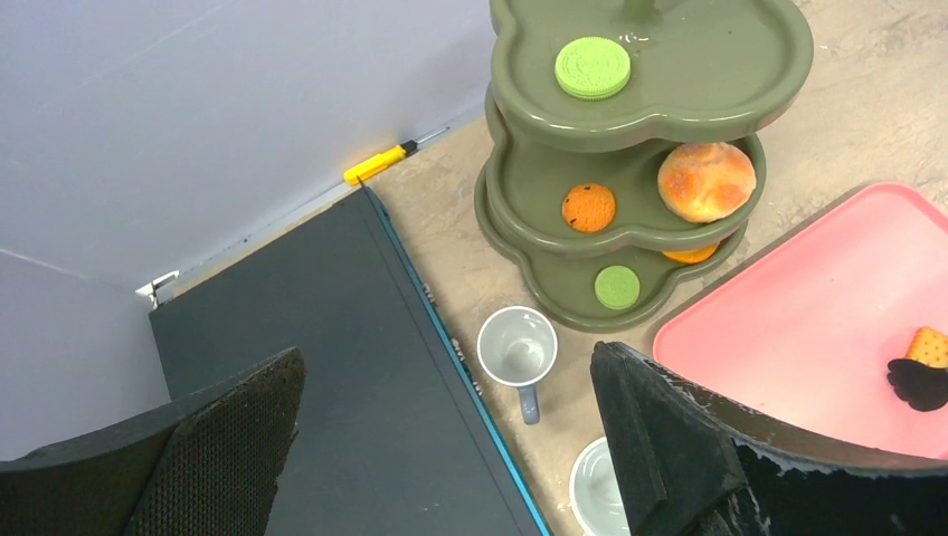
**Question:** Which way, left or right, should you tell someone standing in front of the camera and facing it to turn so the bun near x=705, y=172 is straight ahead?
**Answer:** left

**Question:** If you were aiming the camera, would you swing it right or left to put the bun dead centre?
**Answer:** right

